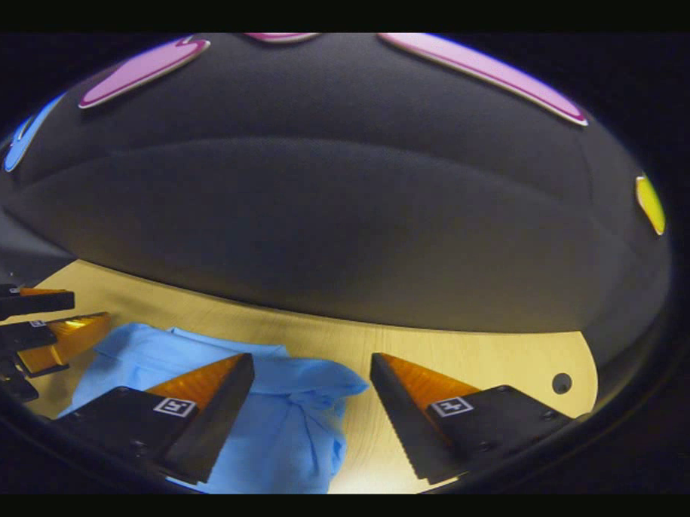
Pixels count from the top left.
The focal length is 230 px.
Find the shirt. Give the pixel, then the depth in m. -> 280,432, 0.153 metres
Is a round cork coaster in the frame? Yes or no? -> no
